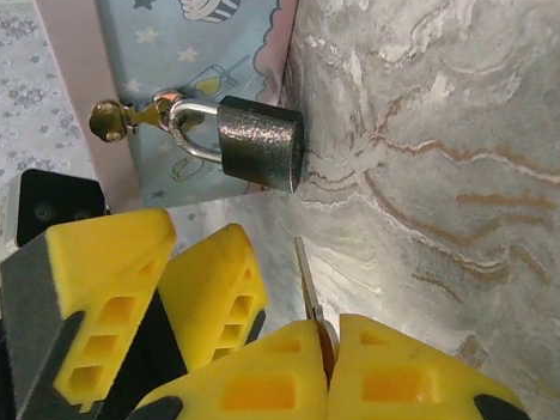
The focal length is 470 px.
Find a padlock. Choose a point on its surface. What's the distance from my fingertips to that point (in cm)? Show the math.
Where the fingertips would meet: pixel (327, 345), depth ≈ 9.3 cm
Padlock: pixel (261, 152), depth ≈ 16.0 cm
Forward = object depth - fingertip depth = 16.0 - 9.3 = 6.7 cm
Right of the fingertips ≈ -2.2 cm
Down from the fingertips ≈ -4.1 cm
Straight-line distance = √(forward² + right² + down²) = √(6.7² + (-2.2)² + (-4.1)²) = 8.2 cm
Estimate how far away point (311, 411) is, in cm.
6.0
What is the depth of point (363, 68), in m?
0.115
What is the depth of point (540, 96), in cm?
6.5
